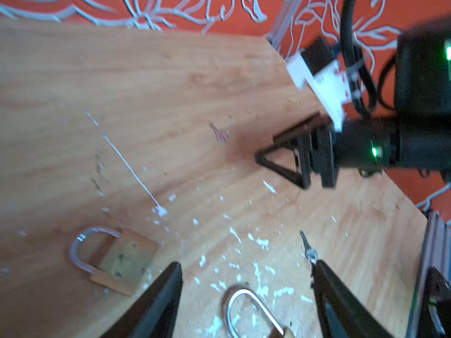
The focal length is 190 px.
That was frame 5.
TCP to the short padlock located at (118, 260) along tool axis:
2.6 inches.
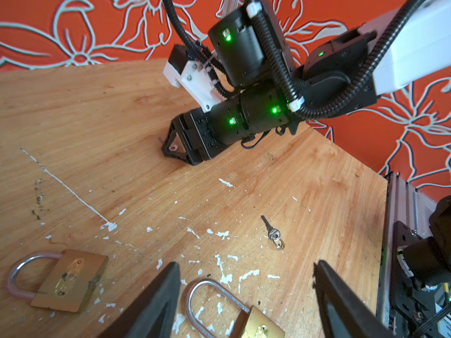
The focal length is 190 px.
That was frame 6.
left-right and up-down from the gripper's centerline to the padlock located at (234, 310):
Left: 0.5 inches, down: 6.3 inches.
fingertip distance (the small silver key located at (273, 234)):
8.8 inches.
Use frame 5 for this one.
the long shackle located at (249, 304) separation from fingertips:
6.7 inches.
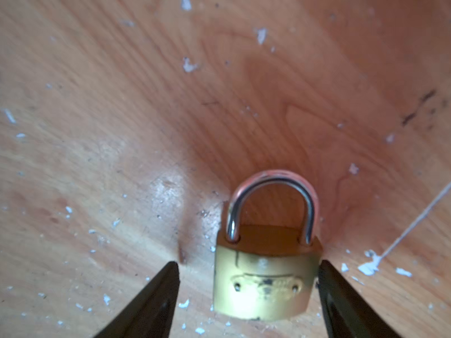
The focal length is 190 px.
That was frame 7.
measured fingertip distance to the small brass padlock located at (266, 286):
0.6 inches.
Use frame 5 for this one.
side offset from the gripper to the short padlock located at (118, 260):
Left: 4.9 inches.
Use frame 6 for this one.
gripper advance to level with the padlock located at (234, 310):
2.6 inches.
